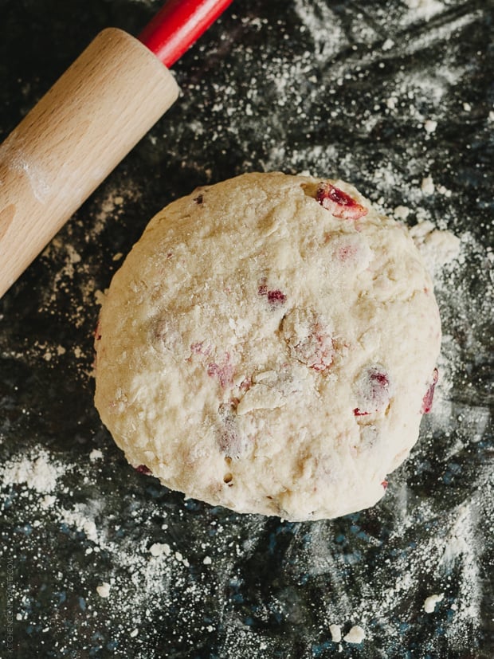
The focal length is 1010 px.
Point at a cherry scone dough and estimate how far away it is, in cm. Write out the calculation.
Location: (269, 347)
Opposite edges: (176, 488), (367, 202)
Apparent size = √((367 − 176)² + (488 − 202)²) = 344 px
Real size ≈ 17.5 cm
Distance = focal length × real size / apparent size = 1010 × 17.5 / 344 = 51.4 cm
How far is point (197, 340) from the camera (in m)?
0.508
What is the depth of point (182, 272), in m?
0.515
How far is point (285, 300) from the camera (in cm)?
51.1
